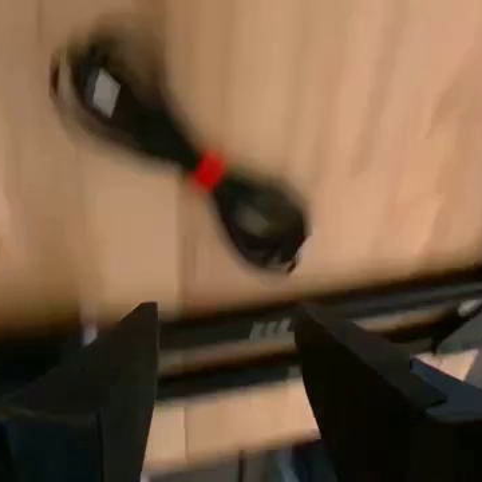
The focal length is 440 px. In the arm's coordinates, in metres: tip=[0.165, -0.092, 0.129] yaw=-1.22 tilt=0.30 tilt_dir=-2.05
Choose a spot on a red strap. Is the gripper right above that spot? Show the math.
Red strap: pixel (209, 174)
Where the gripper would land: (159, 131)
Offset right in the picture ≈ 0.028 m
Offset up in the picture ≈ -0.028 m
Picture right, in the arm's axes = (cos(yaw), sin(yaw)) = (cos(-1.22), sin(-1.22)) = (0.344, -0.939)
Picture up, in the arm's axes = (-sin(yaw), cos(yaw)) = (0.939, 0.344)
Move = offset right × picture right + offset up × picture up = 0.028 × (0.344, -0.939) + (-0.028) × (0.939, 0.344) = (-0.017, -0.036) m
Target = tip + move = (0.165, -0.092) + (-0.017, -0.036) = (0.148, -0.128) m
Length of the move = √((-0.017)² + (-0.036)²) = 0.040 m
Lined up (within 0.02 m)? 0.040 ≥ 0.02, so no
